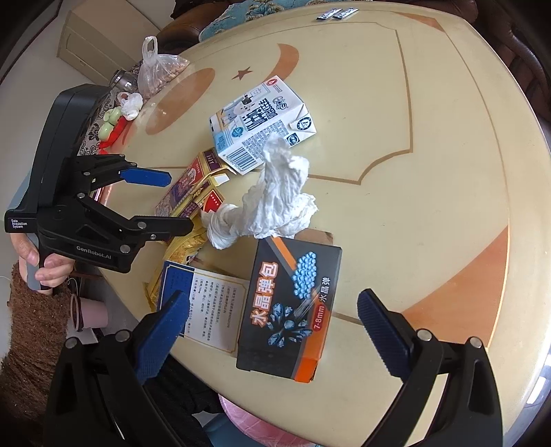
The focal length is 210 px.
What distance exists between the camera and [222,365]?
160 millimetres

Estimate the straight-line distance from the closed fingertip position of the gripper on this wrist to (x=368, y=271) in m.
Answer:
0.07

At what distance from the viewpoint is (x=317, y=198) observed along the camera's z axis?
164mm

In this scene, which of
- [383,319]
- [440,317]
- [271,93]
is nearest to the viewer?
[383,319]

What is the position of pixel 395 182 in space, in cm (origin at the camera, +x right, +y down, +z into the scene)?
(9.4, -3.8, 13.9)

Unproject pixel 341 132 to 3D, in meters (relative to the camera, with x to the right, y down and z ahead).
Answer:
(0.062, -0.091, 0.170)

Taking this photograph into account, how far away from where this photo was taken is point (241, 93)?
0.25 metres

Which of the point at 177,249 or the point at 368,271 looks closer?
the point at 368,271

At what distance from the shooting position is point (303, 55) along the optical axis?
0.748ft

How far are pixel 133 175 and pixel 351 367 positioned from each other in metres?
0.26

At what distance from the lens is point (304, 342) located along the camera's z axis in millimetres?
110

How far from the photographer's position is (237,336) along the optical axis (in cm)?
13.8

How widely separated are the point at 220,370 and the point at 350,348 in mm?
117

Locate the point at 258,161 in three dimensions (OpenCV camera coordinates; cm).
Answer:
(-1.3, -6.5, 18.8)

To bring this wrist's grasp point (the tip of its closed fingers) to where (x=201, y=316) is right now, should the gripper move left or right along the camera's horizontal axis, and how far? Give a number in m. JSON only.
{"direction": "left", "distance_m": 0.056}

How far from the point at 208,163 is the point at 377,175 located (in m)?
0.15

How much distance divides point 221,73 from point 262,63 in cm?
9.0

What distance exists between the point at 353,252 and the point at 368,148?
3.53 inches

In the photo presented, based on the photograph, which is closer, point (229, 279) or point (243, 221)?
point (243, 221)

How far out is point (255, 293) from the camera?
0.12 meters

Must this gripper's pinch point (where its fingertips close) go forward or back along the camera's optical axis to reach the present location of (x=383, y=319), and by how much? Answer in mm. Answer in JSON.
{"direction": "back", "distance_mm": 50}

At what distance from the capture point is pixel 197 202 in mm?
164

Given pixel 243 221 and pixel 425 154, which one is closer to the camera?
pixel 243 221

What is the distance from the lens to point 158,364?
0.07 meters

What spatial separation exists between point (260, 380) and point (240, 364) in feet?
0.15

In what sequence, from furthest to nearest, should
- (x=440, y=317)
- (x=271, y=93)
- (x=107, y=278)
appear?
(x=107, y=278)
(x=271, y=93)
(x=440, y=317)

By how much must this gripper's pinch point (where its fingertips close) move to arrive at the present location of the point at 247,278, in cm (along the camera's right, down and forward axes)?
(-2.2, 0.2, 4.2)
